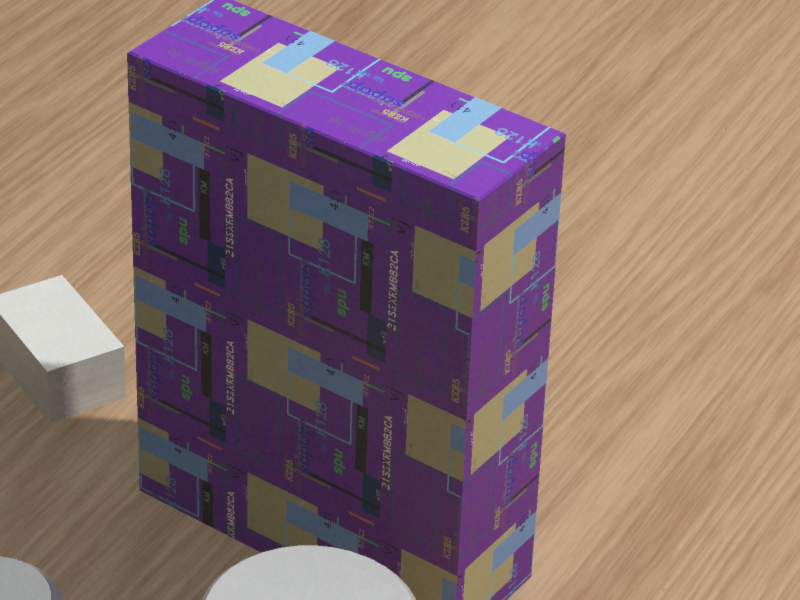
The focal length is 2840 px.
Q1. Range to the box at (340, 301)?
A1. 1.091 m

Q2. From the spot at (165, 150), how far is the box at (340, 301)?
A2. 0.093 m

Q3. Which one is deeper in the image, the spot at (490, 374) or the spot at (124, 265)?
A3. the spot at (124, 265)

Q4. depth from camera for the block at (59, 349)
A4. 1.259 m

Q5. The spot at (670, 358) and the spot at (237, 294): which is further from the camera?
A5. the spot at (670, 358)

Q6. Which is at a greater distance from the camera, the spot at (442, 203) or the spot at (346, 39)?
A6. the spot at (346, 39)

